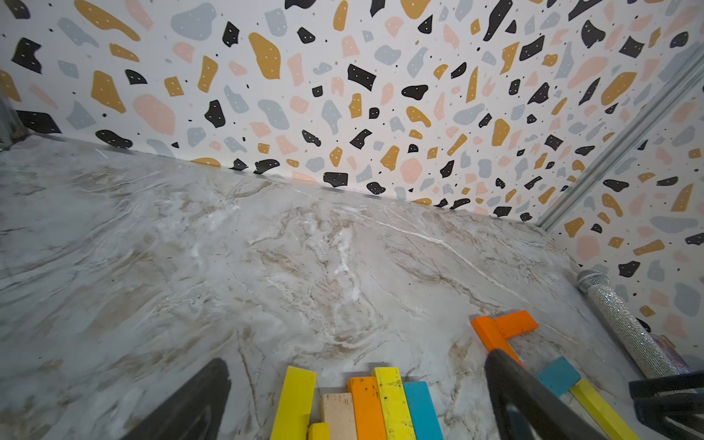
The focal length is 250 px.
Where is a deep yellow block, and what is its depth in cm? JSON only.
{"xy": [292, 419], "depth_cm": 21.4}
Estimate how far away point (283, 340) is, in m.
0.274
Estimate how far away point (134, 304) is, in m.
0.254
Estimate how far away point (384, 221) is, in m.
0.499
